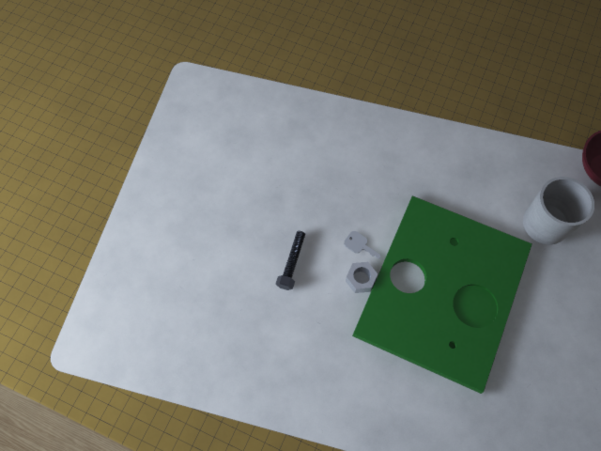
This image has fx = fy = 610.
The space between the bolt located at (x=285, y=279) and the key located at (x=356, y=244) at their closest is 0.048 meters.
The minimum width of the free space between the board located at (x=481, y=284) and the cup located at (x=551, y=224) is 0.011 meters.
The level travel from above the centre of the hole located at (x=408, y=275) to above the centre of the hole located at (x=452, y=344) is 0.093 meters.
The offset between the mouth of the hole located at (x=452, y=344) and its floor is 0.005 meters.
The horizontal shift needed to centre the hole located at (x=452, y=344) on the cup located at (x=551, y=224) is 0.205 meters.
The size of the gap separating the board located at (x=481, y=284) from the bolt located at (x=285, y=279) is 0.085 meters.
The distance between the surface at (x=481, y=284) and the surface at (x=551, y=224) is 0.105 meters.
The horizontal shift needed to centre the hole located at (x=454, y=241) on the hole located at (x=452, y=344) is 0.126 meters.
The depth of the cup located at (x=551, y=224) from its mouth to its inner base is 0.062 meters.
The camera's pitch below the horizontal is 66°.
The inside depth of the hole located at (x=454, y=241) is 0.003 meters.
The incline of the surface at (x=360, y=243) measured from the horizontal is 2°.
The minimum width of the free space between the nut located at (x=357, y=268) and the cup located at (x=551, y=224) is 0.199 meters.
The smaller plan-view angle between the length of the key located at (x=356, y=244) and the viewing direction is 55°.
